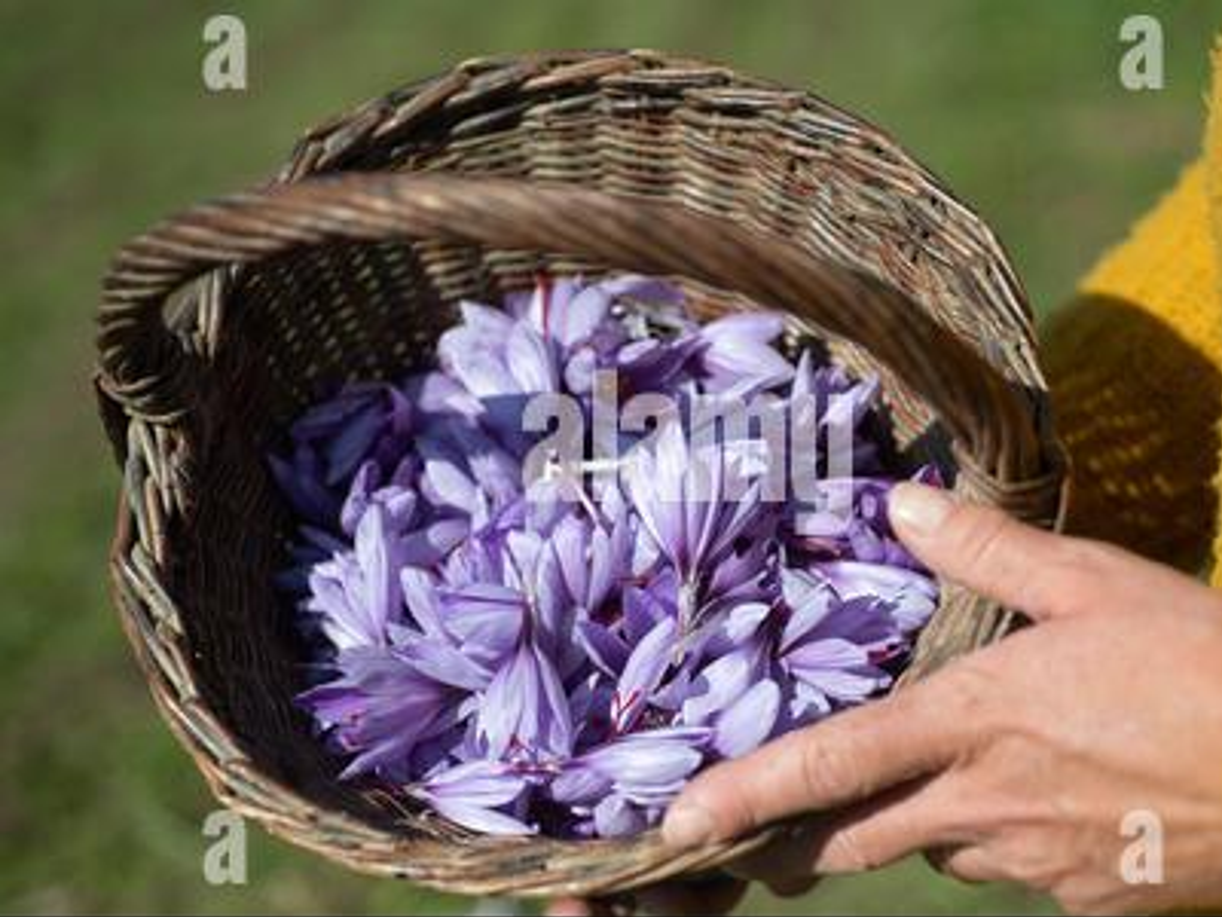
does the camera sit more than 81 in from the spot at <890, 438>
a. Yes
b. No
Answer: b.
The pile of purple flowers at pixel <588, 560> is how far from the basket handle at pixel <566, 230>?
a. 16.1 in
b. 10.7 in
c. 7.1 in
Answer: c.
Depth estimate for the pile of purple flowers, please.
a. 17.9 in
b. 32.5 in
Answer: b.
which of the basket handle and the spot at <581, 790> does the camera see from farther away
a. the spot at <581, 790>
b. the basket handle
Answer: a.
